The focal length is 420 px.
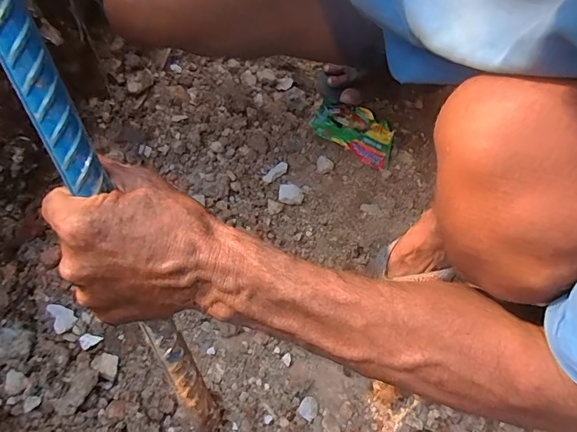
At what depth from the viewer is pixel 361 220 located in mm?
660

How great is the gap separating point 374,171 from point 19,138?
1.649 ft

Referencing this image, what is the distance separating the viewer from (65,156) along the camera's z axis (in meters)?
0.245

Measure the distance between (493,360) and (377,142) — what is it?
519mm

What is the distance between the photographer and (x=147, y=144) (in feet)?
2.274

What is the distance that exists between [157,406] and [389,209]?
0.428 meters

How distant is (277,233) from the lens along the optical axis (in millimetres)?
668

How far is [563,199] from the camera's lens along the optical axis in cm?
18.3

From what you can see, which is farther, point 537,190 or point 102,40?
point 102,40

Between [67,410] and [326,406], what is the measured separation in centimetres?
30.3

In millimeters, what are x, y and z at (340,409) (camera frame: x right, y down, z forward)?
(64, 237, 519)

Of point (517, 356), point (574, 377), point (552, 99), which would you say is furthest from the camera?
point (517, 356)

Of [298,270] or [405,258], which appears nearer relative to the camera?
[298,270]

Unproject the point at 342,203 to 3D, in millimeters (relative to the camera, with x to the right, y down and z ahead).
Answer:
(85, -20, 675)

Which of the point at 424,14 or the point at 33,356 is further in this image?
the point at 33,356

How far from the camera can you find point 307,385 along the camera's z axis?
21.06 inches

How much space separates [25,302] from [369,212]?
0.507 meters

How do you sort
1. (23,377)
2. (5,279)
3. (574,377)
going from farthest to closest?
(5,279)
(23,377)
(574,377)

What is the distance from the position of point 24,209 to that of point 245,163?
1.073 ft

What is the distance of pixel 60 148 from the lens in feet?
0.796

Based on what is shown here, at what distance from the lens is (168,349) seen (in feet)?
1.059

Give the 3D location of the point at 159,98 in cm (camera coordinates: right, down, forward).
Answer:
(-21.5, -19.6, 70.6)

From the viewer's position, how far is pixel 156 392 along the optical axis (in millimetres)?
542
